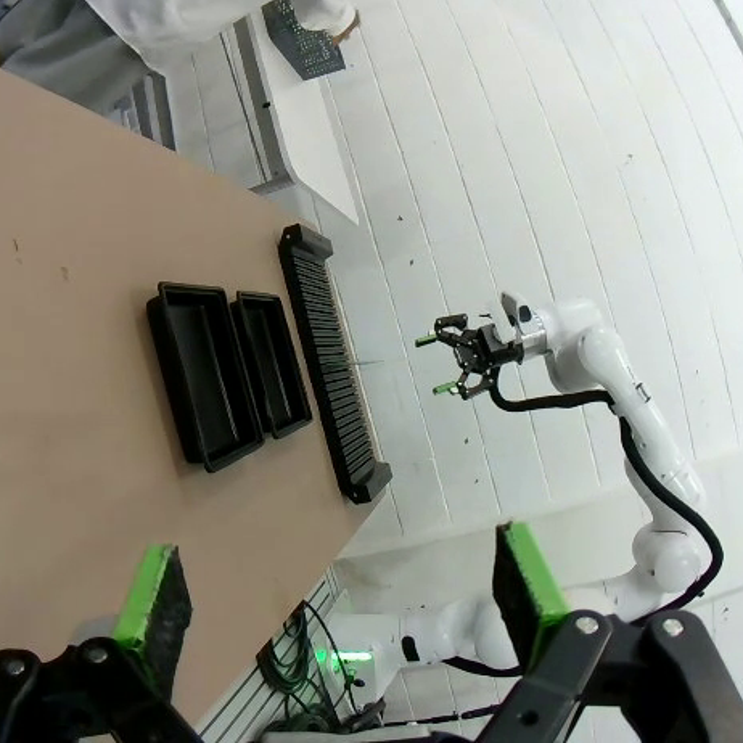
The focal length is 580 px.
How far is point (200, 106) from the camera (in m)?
2.354
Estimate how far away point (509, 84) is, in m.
2.057
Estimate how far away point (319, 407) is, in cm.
94.2
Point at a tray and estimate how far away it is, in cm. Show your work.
Location: (209, 364)
Opposite edges: (180, 284), (228, 463)
Apparent size = √((228 - 180)² + (463 - 284)²) = 185 px
Physical size ≈ 19.0 cm
Distance = focal length · physical size / apparent size = 580 · 19.0 / 185 = 59.6 cm
